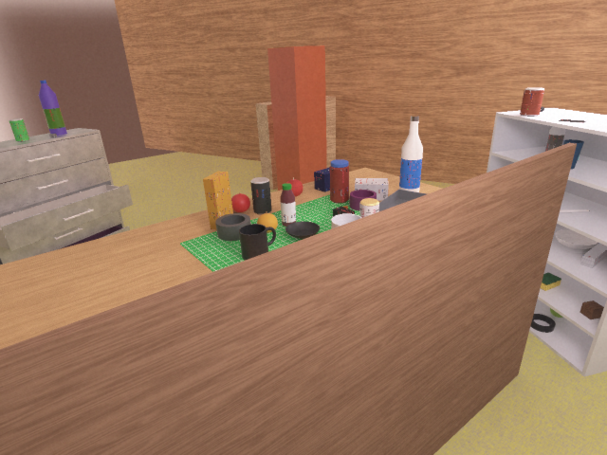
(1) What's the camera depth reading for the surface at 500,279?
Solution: approx. 1.11 meters
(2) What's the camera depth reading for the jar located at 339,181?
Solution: approx. 1.39 meters
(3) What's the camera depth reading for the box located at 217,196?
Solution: approx. 1.21 meters
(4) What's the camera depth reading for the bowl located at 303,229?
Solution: approx. 1.22 meters
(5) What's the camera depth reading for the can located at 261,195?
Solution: approx. 1.33 meters
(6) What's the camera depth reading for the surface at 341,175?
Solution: approx. 1.38 meters
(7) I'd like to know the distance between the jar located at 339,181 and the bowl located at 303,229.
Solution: approx. 0.28 meters
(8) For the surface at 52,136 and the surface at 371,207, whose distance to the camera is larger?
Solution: the surface at 52,136
